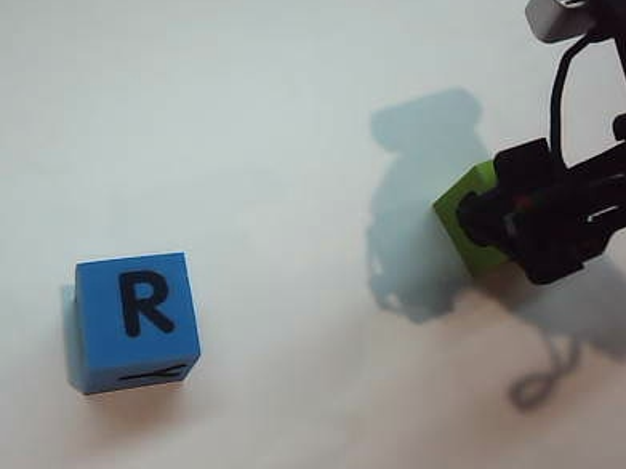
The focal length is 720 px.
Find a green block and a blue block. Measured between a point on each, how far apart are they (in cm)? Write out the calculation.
Green block: pixel (453, 207), depth ~ 42.9 cm
Blue block: pixel (135, 319), depth ~ 32.8 cm
Difference in the image plane ~ 18.3 cm
Depth difference = 42.9 - 32.8 = 10.1 cm
Straight-line distance = sqrt(difference in the image plane**2 + depth difference**2) = sqrt(18.3**2 + 10.1**2) = 20.9 cm
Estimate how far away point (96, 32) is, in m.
0.443
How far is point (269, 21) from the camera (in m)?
0.477
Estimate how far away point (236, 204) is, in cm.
41.7
